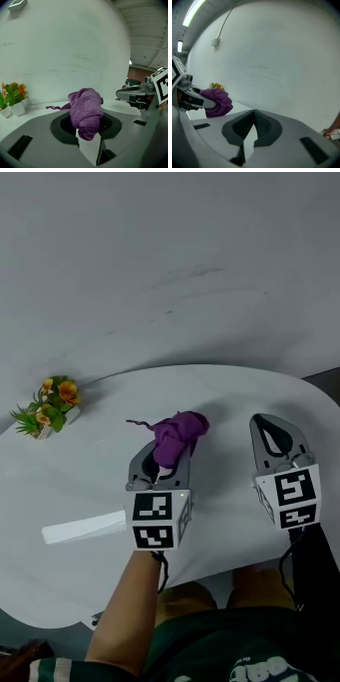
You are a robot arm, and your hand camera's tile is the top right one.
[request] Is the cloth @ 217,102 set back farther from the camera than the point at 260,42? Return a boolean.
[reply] false
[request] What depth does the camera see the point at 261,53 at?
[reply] 28.3 cm
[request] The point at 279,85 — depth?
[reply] 28.0 cm
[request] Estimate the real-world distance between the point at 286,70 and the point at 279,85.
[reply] 9.4 cm
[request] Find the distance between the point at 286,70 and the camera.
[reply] 26.1 cm
